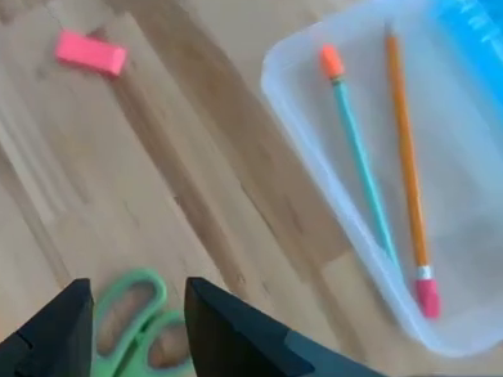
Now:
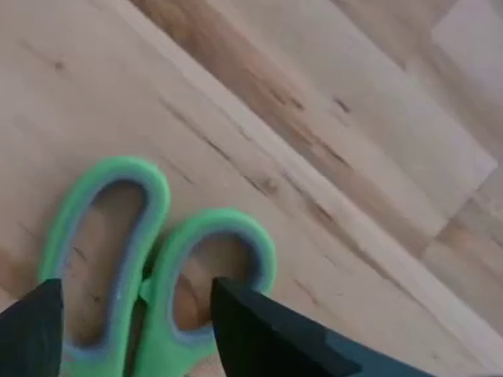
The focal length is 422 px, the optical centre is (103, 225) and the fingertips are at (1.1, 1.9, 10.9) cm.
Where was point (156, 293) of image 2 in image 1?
[143, 341]
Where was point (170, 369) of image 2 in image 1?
out of view
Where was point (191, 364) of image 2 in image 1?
out of view
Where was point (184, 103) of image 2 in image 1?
[187, 255]
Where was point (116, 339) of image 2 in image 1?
[116, 355]
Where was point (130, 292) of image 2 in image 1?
[131, 335]
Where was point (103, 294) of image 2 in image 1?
[118, 333]
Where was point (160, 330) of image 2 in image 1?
[138, 359]
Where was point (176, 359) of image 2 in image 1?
out of view
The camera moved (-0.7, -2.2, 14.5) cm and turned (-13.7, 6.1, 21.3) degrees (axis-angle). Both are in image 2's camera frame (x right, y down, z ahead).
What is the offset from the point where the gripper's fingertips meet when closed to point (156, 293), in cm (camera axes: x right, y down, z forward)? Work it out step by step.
In image 1: (143, 341)
Lens distortion: small
Corrected for the turn = (143, 341) rotated by (13.7, -6.1, -21.3) degrees = (118, 226)
Parallax in y = 226 - 293 = -67 px
Pixels from centre = 226 - 225 = 1 px
Depth = (focal length * move down - pixels from centre * move ahead) / parallax = (422 * (-2.2) - 1 * 14.5) / (-67) = (-928.4 - 14.5) / (-67) = -942.9 / (-67) = 14.1 cm
Right of the camera = (x - centre x) * depth / focal length = (156 - 103) * 14.1 / 422 = 1.8 cm
Down from the camera = (y - centre y) * depth / focal length = (293 - 225) * 14.1 / 422 = 2.3 cm
Offset = (right, down, depth) - fingertips = (1.8, 2.3, 14.1) - (1.1, 1.9, 10.9) = (0.7, 0.4, 3.2) cm
Would the fingertips close on that exact spot? no
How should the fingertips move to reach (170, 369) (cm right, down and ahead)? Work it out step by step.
In image 1: out of view, so can't triangulate
Depth by eye ~ 13.6 cm
Right of the camera = (x - centre x) * depth / focal length = (170 - 103) * 13.6 / 422 = 2.2 cm
Down from the camera = (y - centre y) * depth / focal length = (369 - 225) * 13.6 / 422 = 4.6 cm
Offset = (right, down, depth) - fingertips = (2.2, 4.6, 13.6) - (1.1, 1.9, 10.9) = (1.1, 2.7, 2.7) cm
Would the fingertips close on that exact spot? no
